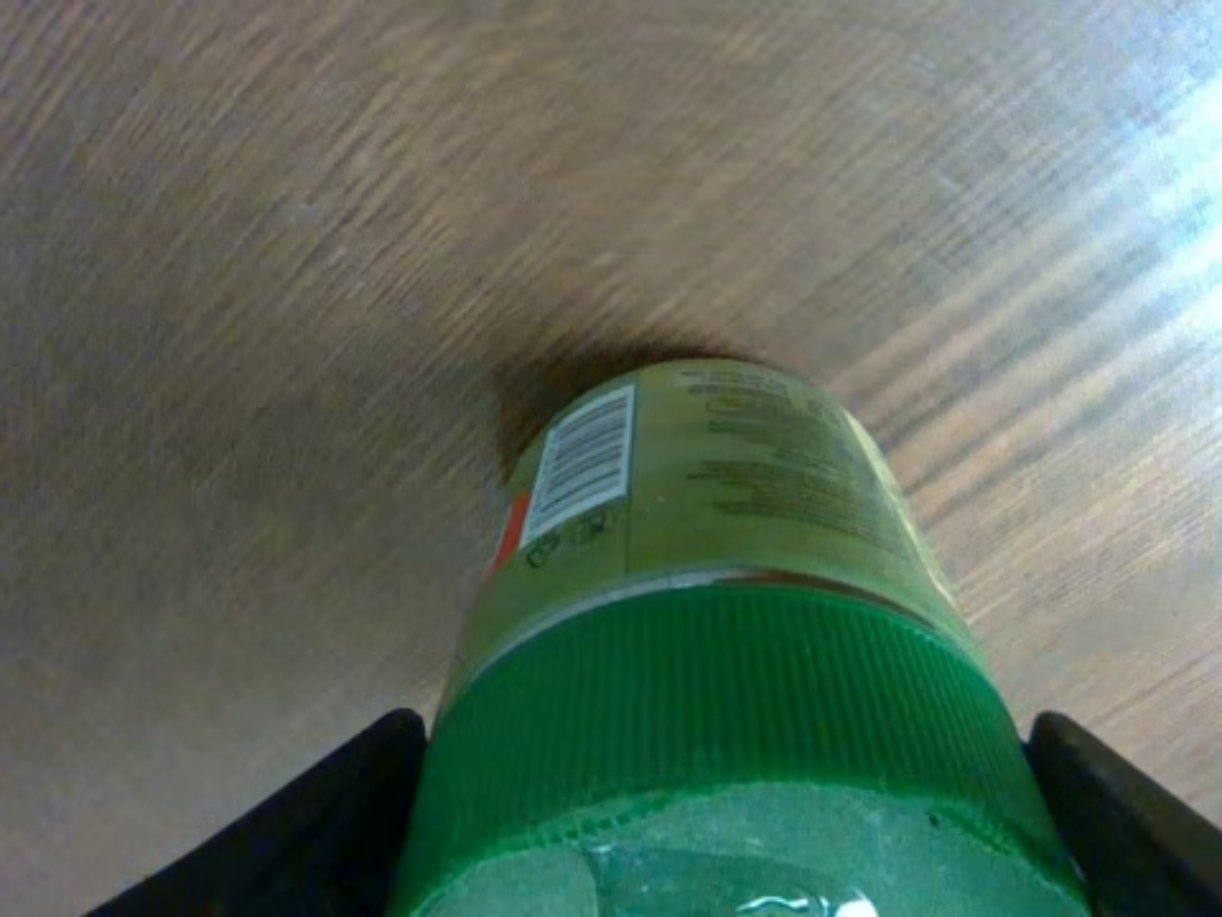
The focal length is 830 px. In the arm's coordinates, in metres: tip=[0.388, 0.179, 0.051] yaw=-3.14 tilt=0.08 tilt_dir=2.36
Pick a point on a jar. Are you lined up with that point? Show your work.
Jar: pixel (703, 497)
Where the gripper would land: (700, 498)
Offset right in the image ≈ -0.001 m
Offset up in the image ≈ 0.028 m
Image right, in the arm's axes = (cos(yaw), sin(yaw)) = (cos(-3.14), sin(-3.14)) = (-1.000, -0.002)
Image up, in the arm's axes = (-sin(yaw), cos(yaw)) = (0.002, -1.000)
Move = offset right × image right + offset up × image up = -0.001 × (-1.000, -0.002) + 0.028 × (0.002, -1.000) = (0.001, -0.028) m
Goal = tip + move = (0.388, 0.179) + (0.001, -0.028) = (0.389, 0.151) m
Distance to move = √(0.001² + (-0.028)²) = 0.028 m
Lined up (within 0.02 m)? 0.028 ≥ 0.02, so no
